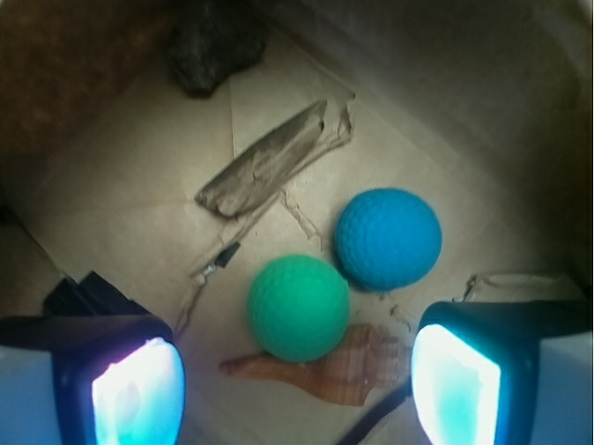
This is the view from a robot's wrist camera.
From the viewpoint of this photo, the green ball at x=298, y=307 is 106 mm away.
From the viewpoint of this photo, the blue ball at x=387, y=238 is 107 mm away.
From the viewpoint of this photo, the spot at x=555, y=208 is 130 mm away.
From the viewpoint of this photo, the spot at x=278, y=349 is 109 mm away.
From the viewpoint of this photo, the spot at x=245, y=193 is 118 mm away.
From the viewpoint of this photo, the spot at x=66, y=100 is 128 mm away.
